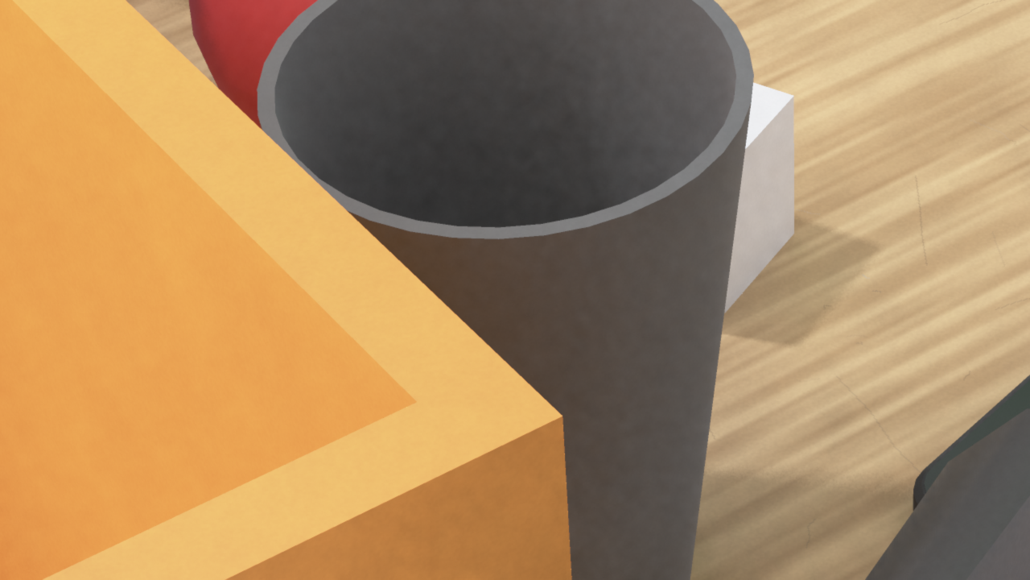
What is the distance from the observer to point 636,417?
642 millimetres

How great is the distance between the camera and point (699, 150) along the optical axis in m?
0.661

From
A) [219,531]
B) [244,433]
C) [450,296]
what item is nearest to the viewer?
[219,531]

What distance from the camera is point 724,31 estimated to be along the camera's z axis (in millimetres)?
642

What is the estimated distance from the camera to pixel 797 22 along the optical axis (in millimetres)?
839

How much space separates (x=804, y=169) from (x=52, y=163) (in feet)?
0.843

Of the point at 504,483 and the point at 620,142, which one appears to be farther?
the point at 620,142

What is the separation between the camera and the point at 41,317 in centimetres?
61.6

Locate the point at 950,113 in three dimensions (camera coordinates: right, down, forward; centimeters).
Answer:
(9.6, -3.9, 80.9)

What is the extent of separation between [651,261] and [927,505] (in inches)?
4.14

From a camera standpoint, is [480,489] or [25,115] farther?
[25,115]

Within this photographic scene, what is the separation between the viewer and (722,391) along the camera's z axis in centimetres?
74.3

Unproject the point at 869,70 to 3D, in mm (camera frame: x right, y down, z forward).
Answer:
(79, -49, 823)

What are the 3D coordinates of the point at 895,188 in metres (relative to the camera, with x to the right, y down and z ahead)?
(0.081, -0.022, 0.790)

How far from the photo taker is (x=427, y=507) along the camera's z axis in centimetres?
47.9

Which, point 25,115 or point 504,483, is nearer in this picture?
point 504,483

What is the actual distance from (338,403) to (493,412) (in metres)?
0.035

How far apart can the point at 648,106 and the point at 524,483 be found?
0.637 feet

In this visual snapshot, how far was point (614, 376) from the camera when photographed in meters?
0.631

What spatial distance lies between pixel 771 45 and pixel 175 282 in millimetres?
306

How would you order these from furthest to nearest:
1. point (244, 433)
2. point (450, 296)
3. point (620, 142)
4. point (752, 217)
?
point (752, 217) → point (620, 142) → point (450, 296) → point (244, 433)

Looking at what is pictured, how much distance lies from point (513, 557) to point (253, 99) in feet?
0.976

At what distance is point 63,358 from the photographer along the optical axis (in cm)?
61.4
